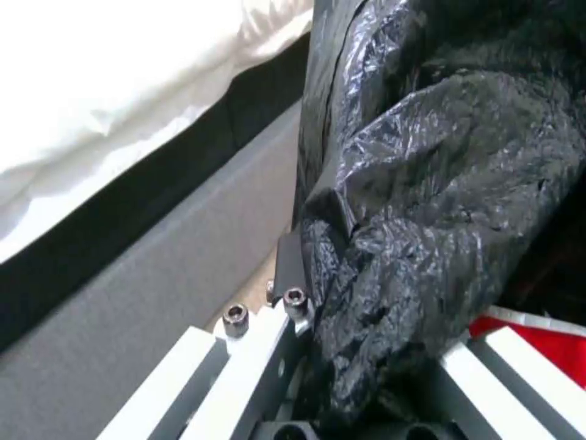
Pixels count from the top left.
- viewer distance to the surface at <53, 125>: 10.6 inches.
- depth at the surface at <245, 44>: 18.6 inches.
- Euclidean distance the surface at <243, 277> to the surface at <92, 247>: 10.9 inches.
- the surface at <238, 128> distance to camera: 22.1 inches.
